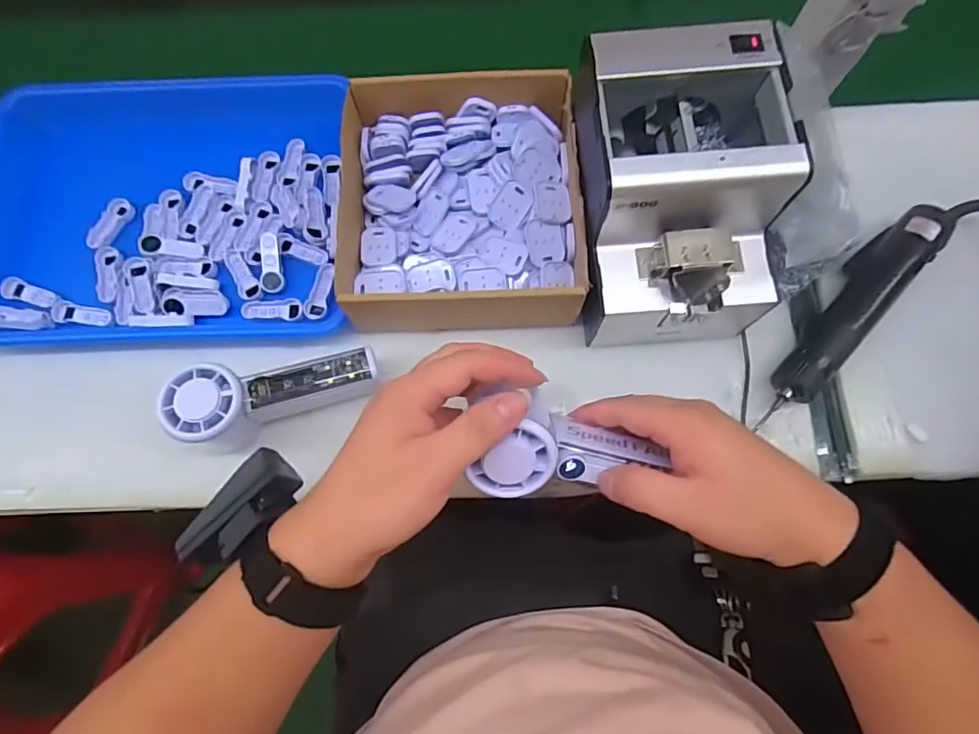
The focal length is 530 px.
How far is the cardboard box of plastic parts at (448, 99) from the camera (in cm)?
43.8
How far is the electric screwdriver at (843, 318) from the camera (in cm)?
41.9
